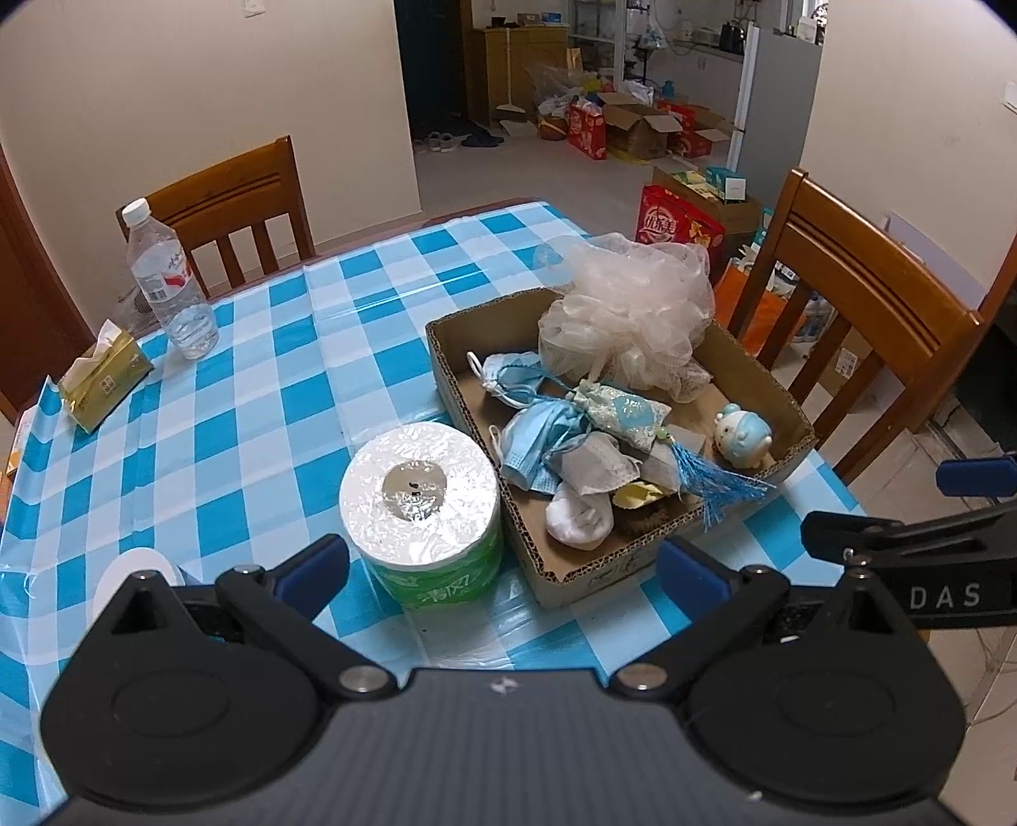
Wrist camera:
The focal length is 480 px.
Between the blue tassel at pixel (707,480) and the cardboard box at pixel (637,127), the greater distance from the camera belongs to the cardboard box.
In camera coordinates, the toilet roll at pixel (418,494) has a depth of 27.3 centimetres.
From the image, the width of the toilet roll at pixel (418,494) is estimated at 9.1 centimetres.
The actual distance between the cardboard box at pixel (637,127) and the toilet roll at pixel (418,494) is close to 309.1 centimetres.
